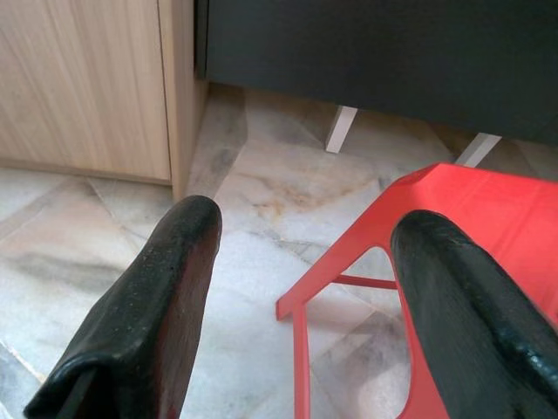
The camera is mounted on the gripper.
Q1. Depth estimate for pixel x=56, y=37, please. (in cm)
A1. 47.0 centimetres

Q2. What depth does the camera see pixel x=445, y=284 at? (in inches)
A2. 2.9 inches

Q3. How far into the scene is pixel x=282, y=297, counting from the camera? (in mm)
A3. 662 millimetres

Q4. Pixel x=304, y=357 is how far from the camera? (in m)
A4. 0.516 metres

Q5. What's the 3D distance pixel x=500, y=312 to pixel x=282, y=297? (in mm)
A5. 622 millimetres

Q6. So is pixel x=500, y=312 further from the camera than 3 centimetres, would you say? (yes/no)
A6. Yes

